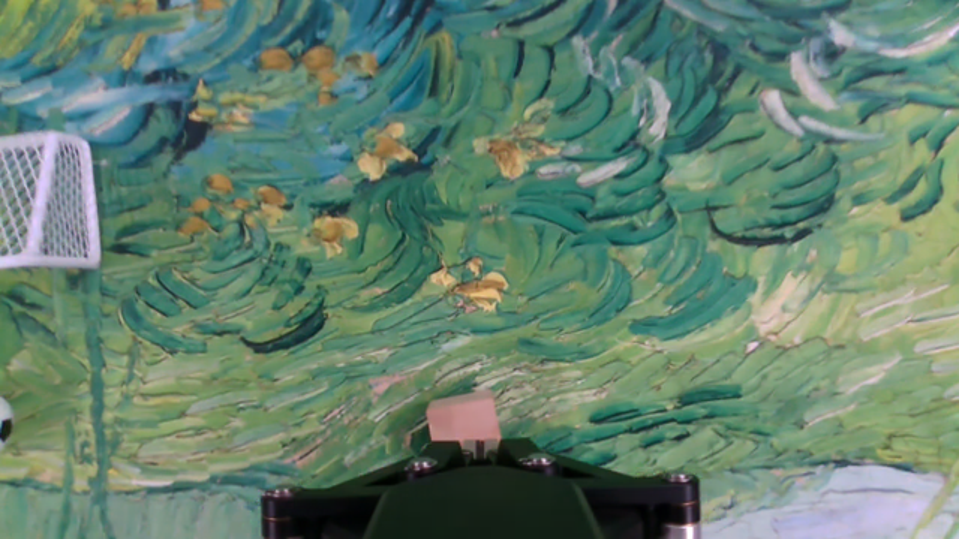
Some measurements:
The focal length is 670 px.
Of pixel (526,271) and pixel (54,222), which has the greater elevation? pixel (54,222)
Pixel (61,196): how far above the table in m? 0.029
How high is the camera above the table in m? 0.333
